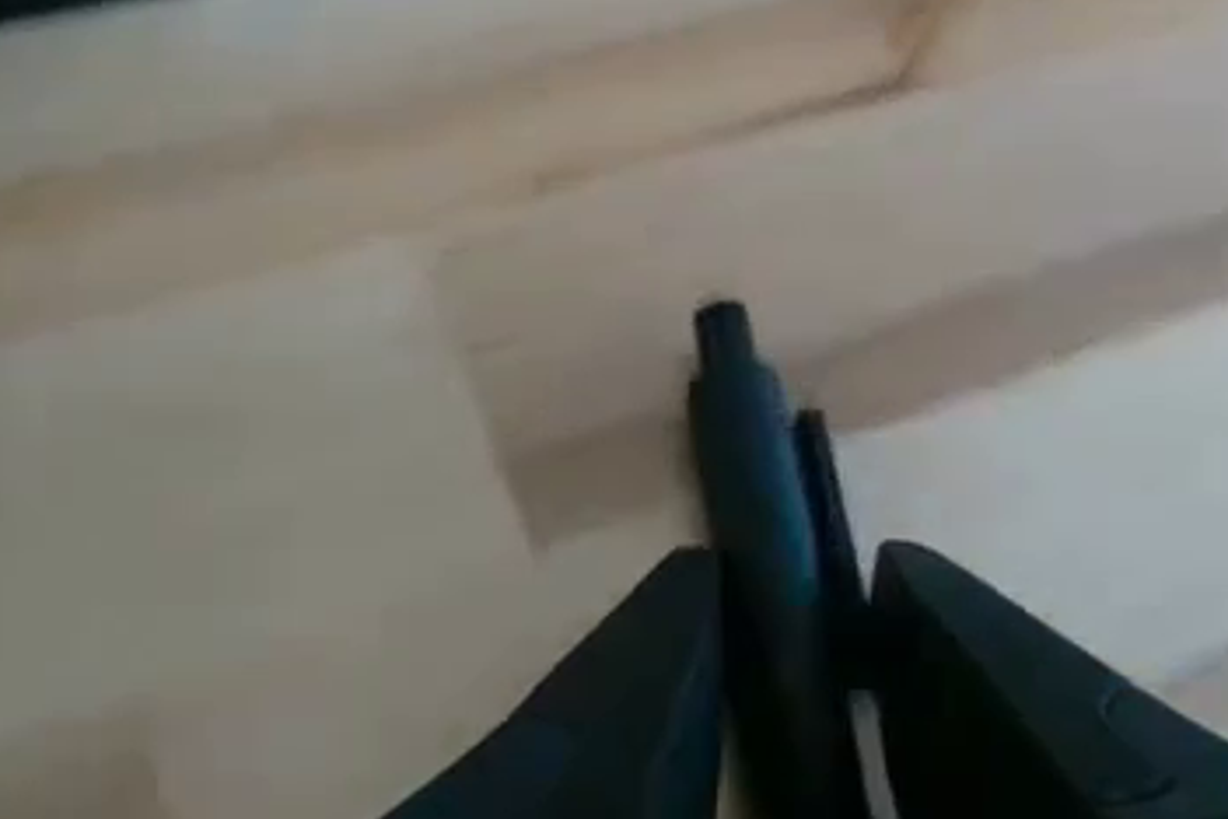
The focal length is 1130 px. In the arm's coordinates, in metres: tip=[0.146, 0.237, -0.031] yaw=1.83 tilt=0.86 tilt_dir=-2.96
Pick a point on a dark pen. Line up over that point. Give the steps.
Dark pen: pixel (746, 467)
Going straight down, the gripper lands at: (791, 590)
Offset right in the image ≈ -0.007 m
Offset up in the image ≈ 0.004 m
Image right, in the arm's axes = (cos(yaw), sin(yaw)) = (cos(1.83), sin(1.83)) = (-0.256, 0.967)
Image up, in the arm's axes = (-sin(yaw), cos(yaw)) = (-0.967, -0.256)
Move = offset right × image right + offset up × image up = -0.007 × (-0.256, 0.967) + 0.004 × (-0.967, -0.256) = (-0.002, -0.008) m
Goal = tip + move = (0.146, 0.237) + (-0.002, -0.008) = (0.144, 0.229) m
Distance to move = √((-0.002)² + (-0.008)²) = 0.008 m
Lined up before moving (within 0.02 m)? 0.008 < 0.02, so yes
